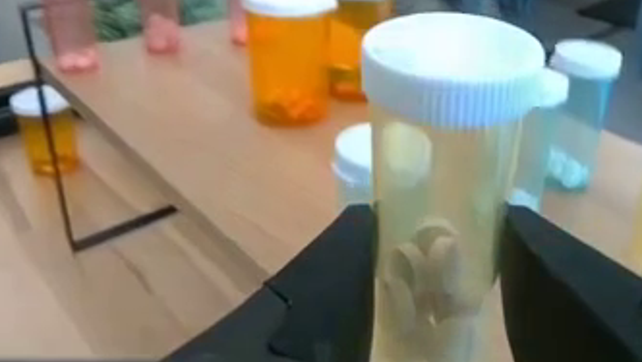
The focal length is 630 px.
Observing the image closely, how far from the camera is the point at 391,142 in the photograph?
9.8cm

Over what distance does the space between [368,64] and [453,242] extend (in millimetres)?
32

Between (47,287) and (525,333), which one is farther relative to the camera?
(47,287)

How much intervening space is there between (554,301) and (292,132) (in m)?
0.242

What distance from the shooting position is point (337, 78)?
34.3cm

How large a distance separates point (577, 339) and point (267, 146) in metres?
0.237

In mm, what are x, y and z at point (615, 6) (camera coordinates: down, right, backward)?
(-1157, 1970, -3910)

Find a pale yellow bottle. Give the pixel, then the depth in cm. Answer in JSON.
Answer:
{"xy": [445, 202], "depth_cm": 9.9}

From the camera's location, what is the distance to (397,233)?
4.16 inches

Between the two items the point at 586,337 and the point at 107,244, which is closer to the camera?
the point at 586,337

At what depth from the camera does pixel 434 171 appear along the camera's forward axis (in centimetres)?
9.6

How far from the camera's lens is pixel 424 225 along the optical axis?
10.2 centimetres

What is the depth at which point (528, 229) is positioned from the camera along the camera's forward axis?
0.304 ft

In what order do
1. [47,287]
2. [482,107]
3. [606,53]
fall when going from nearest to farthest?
[482,107]
[606,53]
[47,287]

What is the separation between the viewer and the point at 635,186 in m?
0.270

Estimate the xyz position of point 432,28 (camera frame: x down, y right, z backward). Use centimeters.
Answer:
(-2.5, 1.9, -10.1)

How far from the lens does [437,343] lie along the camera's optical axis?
11.5cm

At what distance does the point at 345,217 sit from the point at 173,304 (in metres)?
0.350
